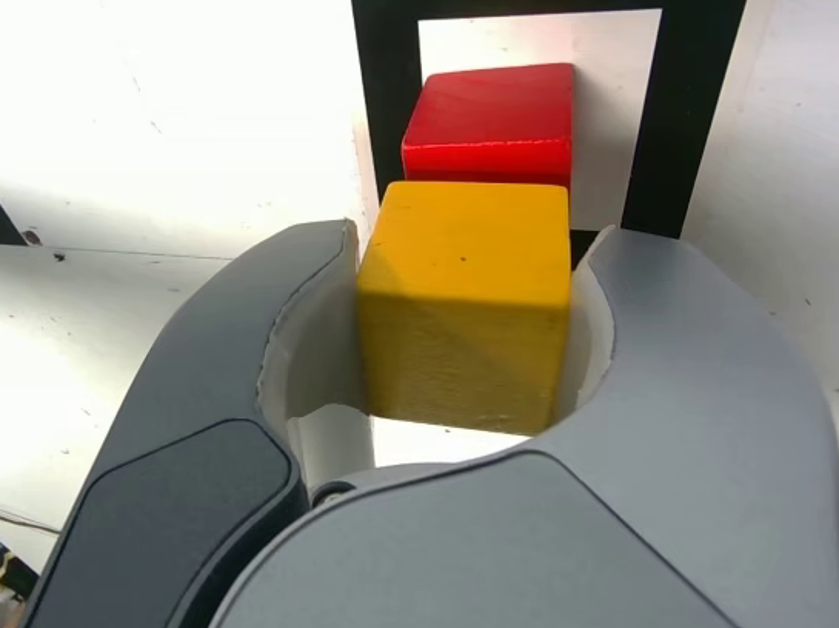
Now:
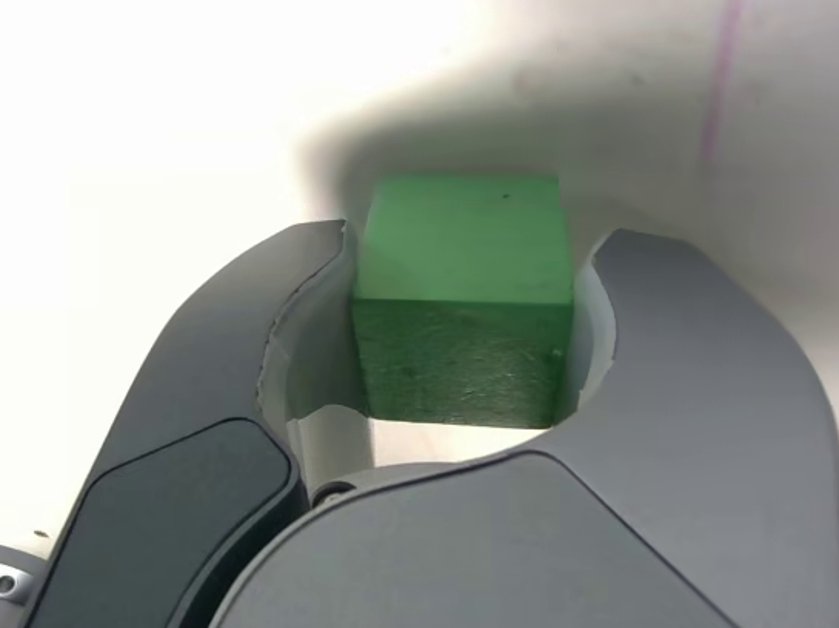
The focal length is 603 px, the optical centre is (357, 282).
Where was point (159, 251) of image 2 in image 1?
out of view
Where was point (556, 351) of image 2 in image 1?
moved
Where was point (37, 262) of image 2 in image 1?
out of view
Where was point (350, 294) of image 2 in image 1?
moved
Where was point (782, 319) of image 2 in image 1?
out of view
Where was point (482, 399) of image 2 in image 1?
moved
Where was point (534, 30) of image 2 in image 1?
out of view
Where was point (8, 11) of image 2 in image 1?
out of view
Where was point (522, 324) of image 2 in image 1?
moved
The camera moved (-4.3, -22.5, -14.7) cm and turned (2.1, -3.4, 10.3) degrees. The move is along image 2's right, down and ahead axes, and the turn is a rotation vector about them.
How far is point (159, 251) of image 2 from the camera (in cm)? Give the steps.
In image 1: out of view, so can't triangulate
Depth by eye ≈ 17.6 cm
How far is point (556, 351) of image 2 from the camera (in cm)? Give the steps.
In image 1: it moved, so can't triangulate
Depth by eye ≈ 10.5 cm
